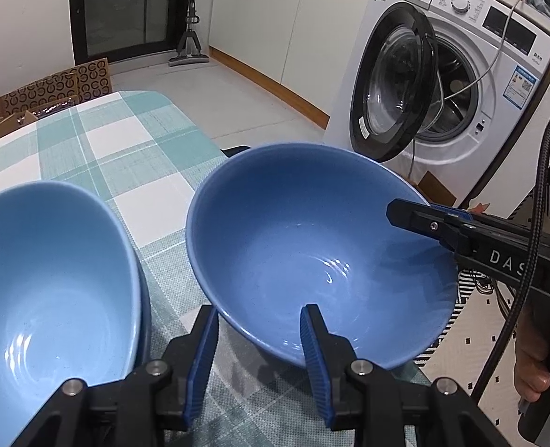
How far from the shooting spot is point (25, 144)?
0.288 meters

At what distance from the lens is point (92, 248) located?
146mm

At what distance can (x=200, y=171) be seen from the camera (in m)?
0.304

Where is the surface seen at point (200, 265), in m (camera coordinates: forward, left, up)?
(0.141, 0.038, -0.021)

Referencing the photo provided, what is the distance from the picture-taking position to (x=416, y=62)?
69.4 cm

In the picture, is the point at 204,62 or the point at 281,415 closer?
the point at 281,415

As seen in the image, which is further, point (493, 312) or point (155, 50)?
point (155, 50)

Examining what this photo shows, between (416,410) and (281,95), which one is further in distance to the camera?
(281,95)

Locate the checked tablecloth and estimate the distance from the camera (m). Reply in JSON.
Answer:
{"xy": [112, 145], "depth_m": 0.310}

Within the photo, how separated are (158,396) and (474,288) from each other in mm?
1130

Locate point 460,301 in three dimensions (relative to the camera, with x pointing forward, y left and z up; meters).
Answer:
(0.817, -0.642, -0.256)

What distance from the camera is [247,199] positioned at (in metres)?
0.212

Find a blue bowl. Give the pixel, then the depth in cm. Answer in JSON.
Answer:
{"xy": [309, 254], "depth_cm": 23.1}

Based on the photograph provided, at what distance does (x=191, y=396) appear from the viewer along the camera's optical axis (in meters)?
0.064

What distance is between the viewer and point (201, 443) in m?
0.142

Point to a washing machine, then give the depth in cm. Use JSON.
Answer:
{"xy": [473, 81], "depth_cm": 61.2}

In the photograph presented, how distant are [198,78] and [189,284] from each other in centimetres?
160.2

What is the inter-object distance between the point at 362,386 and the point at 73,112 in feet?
1.623

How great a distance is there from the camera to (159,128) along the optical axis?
0.346 metres

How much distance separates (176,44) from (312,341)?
202.0 centimetres
